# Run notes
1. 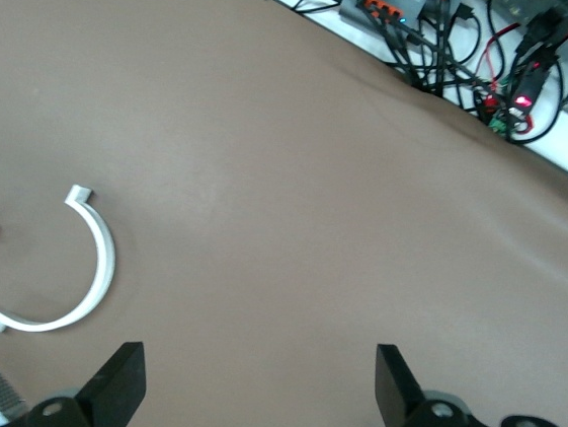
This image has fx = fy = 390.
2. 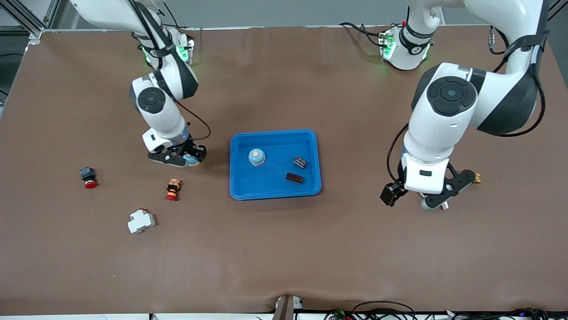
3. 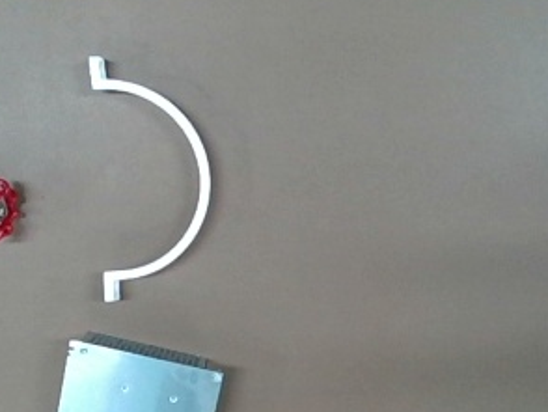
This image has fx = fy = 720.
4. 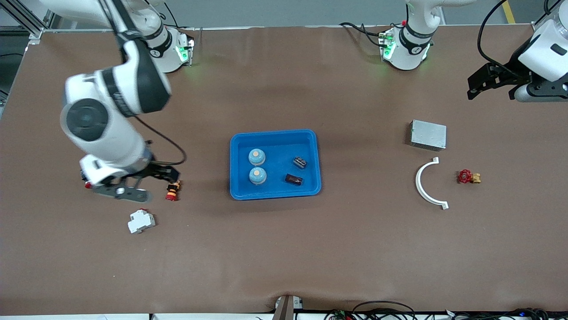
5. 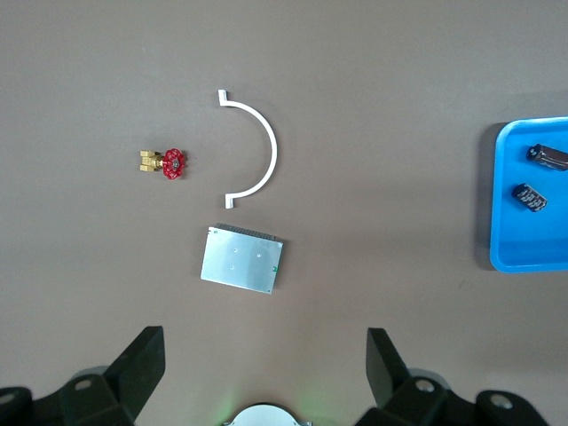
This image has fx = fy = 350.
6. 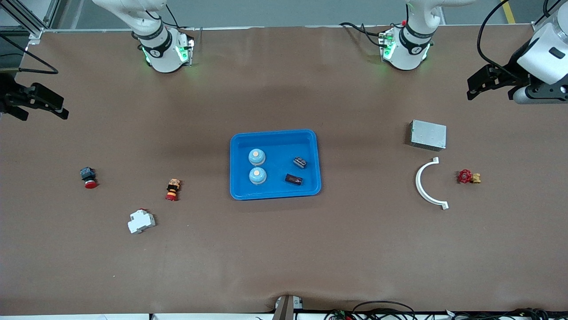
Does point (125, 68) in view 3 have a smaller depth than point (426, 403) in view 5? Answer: nope
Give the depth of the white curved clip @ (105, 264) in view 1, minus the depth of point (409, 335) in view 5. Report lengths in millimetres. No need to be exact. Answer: -208 mm
